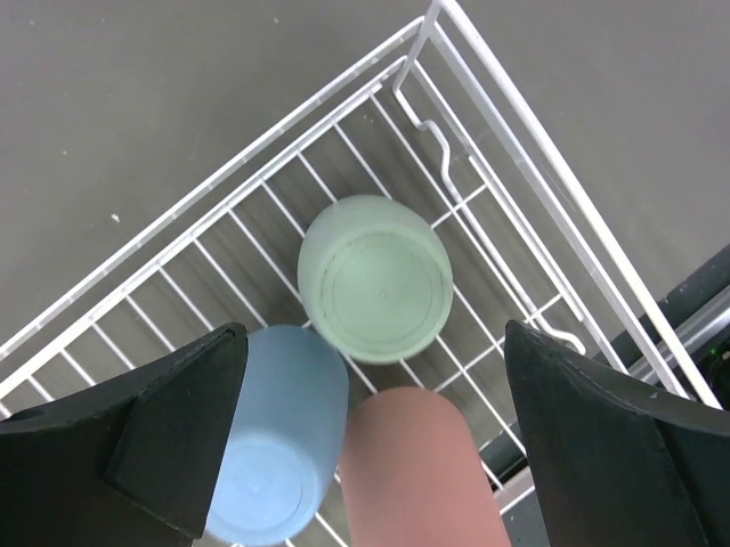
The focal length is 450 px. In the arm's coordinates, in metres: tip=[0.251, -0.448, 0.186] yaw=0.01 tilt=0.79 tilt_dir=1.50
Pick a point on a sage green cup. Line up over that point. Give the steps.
Sage green cup: pixel (373, 272)
Going straight down, the gripper lands at: (371, 323)
Error right in the image ≈ 0.000 m
Error up in the image ≈ 0.019 m
Image right, in the arm's axes = (cos(yaw), sin(yaw)) = (cos(0.01), sin(0.01)) = (1.000, 0.010)
Image up, in the arm's axes = (-sin(yaw), cos(yaw)) = (-0.010, 1.000)
Move = error right · image right + error up · image up = 0.000 · (1.000, 0.010) + 0.019 · (-0.010, 1.000) = (0.000, 0.019) m
Goal = tip + move = (0.251, -0.448) + (0.000, 0.019) = (0.251, -0.429) m
Distance to move = √(0.000² + 0.019²) = 0.019 m
Already lined up (within 0.02 m)? 0.019 < 0.02, so yes
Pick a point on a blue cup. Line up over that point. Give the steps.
Blue cup: pixel (288, 430)
Going straight down, the gripper lands at: (371, 323)
Error right in the image ≈ -0.032 m
Error up in the image ≈ -0.044 m
Image right, in the arm's axes = (cos(yaw), sin(yaw)) = (cos(0.01), sin(0.01)) = (1.000, 0.010)
Image up, in the arm's axes = (-sin(yaw), cos(yaw)) = (-0.010, 1.000)
Move = error right · image right + error up · image up = -0.032 · (1.000, 0.010) + (-0.044) · (-0.010, 1.000) = (-0.032, -0.044) m
Goal = tip + move = (0.251, -0.448) + (-0.032, -0.044) = (0.219, -0.492) m
Distance to move = √((-0.032)² + (-0.044)²) = 0.054 m
Already lined up (within 0.02 m)? 0.054 ≥ 0.02, so no
